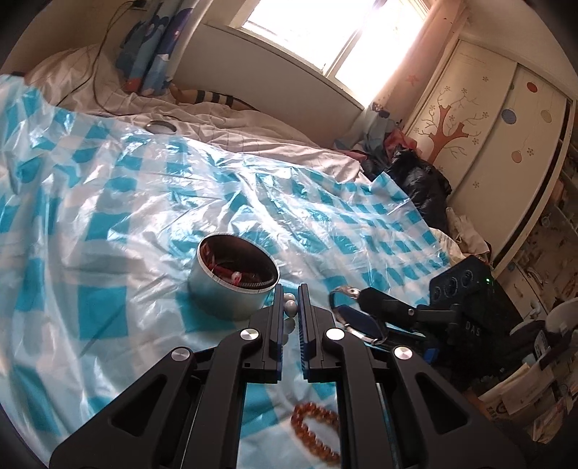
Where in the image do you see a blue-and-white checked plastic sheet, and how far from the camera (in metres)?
(108, 216), 0.212 metres

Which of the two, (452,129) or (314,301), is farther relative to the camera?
(452,129)

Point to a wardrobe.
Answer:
(505,126)

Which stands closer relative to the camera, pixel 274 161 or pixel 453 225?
pixel 274 161

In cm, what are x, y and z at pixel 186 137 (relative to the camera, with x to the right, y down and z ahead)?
(-30.0, -29.0, 56.8)

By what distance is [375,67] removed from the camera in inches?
45.01

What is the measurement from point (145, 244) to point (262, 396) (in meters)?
0.208

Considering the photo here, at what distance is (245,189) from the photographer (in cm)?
46.7

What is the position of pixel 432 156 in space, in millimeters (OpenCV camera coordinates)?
(1146, -625, 1410)

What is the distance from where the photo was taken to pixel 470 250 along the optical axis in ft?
3.133

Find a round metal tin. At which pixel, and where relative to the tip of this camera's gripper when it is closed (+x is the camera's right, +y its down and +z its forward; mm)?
(231,288), offset (-53, 17, 74)

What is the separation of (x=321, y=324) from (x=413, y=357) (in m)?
0.042

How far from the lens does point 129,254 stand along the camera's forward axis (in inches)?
7.74

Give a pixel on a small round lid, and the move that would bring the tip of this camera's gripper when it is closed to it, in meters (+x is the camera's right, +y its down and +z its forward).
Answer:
(160,127), offset (-0.374, -0.355, 0.397)

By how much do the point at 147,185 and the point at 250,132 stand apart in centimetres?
61.9

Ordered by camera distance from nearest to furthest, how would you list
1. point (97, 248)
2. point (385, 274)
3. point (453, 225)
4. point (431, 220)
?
point (97, 248), point (385, 274), point (431, 220), point (453, 225)

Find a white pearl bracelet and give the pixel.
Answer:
[290, 307]

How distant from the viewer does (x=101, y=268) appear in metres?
0.166

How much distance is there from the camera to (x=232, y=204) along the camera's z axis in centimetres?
40.0

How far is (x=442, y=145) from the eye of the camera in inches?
52.47

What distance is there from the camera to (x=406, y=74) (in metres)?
1.026

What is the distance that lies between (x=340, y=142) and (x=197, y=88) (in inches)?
37.24
